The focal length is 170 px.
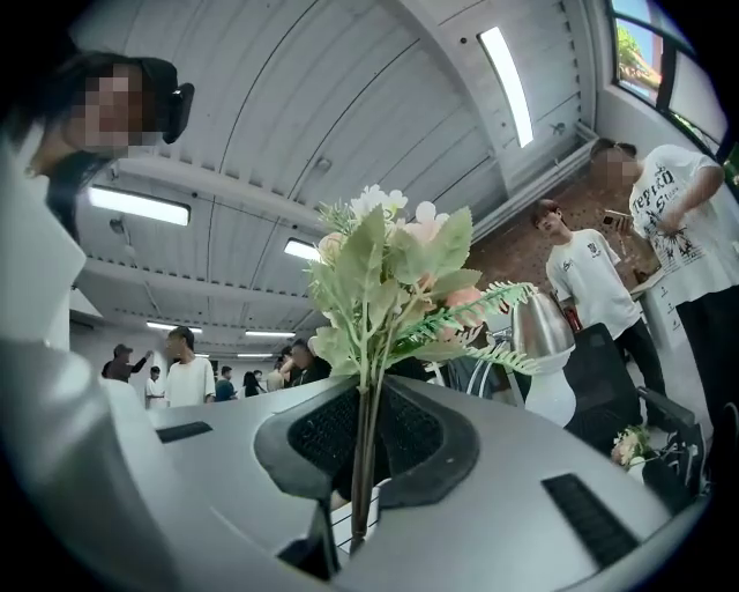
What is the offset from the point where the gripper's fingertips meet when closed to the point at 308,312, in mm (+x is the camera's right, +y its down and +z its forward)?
(-1537, 506, 4037)

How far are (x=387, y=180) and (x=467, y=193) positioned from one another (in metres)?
1.20

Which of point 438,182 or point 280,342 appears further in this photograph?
point 280,342

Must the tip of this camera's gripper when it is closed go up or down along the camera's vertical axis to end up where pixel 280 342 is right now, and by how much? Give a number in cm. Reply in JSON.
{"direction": "down", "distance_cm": 150.6}

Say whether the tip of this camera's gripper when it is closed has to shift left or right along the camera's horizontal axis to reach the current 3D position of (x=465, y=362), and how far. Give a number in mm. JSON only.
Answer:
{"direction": "right", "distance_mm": 1115}

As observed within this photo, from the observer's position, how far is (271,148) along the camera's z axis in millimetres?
1129

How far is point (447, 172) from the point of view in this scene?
5.755ft

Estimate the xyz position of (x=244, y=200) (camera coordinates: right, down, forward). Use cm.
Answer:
(-123.1, -86.4, 136.4)

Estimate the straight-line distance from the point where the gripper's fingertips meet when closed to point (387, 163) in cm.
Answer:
196.6

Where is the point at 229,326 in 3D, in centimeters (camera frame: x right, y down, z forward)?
(-362.1, 93.2, 368.5)

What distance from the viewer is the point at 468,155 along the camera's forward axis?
1564mm

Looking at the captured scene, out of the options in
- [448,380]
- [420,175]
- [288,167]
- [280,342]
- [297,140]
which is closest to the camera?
[297,140]

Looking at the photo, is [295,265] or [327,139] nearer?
[327,139]

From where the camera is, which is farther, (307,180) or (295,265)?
(295,265)

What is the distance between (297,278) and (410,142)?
254.1cm

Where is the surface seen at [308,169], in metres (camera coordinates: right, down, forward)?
(-0.590, -1.134, 1.405)

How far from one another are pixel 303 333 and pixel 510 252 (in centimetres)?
505.4

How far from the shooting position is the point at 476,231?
2.22 meters

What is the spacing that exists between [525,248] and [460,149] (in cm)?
160.3

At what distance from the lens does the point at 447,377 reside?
6.709 feet

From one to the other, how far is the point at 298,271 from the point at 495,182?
3276 mm

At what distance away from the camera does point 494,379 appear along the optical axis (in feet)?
5.32

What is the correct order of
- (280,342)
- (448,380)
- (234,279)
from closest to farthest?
1. (448,380)
2. (234,279)
3. (280,342)

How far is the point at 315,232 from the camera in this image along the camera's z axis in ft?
7.02

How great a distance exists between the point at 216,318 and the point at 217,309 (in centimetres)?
50.4

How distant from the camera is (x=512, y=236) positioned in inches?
83.67

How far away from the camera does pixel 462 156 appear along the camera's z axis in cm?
157.2
